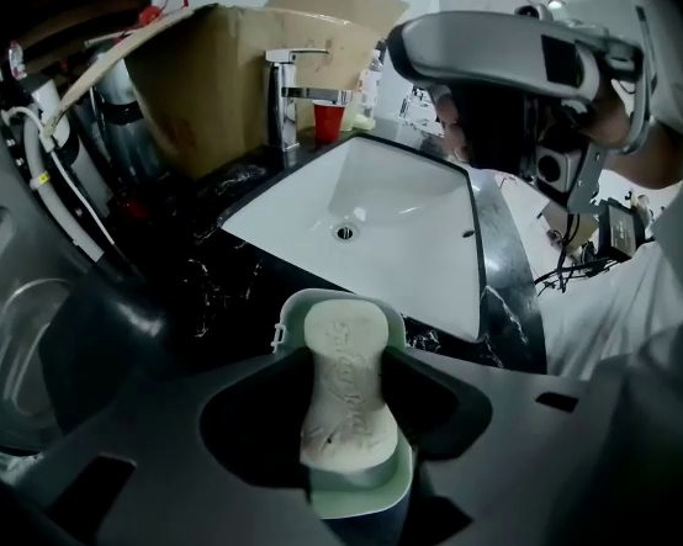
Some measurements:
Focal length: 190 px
which one is more distant point (471, 200) or point (369, 149)
Point (369, 149)
If you measured straight from point (471, 200) to point (311, 144) with a ruler, what would you get, in m?
0.335 m
Which of these two is further from the camera: point (311, 144), point (243, 183)?
Point (311, 144)
how about point (348, 100), is it farther than 0.5 m from the camera
Return a boolean.
False
What's the camera depth reading for point (268, 121), in m?
0.263 m
